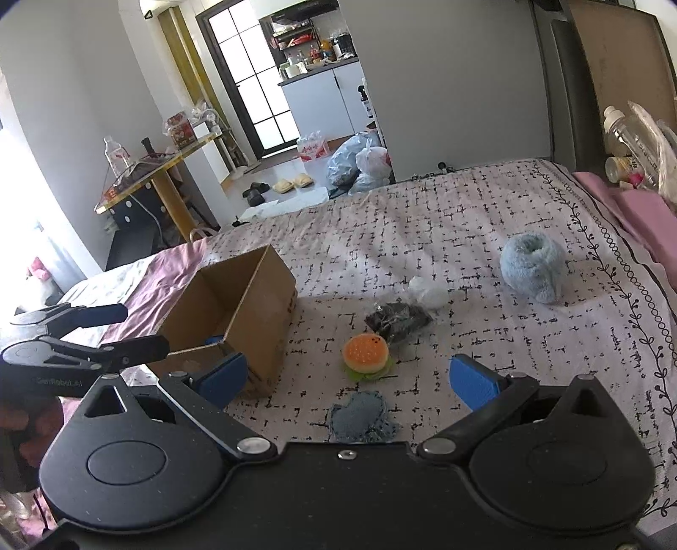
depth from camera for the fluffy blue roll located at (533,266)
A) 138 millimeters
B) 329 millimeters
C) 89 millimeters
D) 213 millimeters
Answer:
B
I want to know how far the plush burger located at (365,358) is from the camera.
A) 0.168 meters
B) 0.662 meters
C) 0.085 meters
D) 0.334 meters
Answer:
D
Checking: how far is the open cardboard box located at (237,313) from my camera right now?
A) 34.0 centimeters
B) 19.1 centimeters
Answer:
A
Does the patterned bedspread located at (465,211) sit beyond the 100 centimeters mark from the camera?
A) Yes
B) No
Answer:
B
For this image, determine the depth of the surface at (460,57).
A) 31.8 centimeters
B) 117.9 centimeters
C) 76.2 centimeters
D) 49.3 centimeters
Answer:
B
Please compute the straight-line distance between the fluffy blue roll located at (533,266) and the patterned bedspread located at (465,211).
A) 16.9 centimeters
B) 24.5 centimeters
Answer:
B
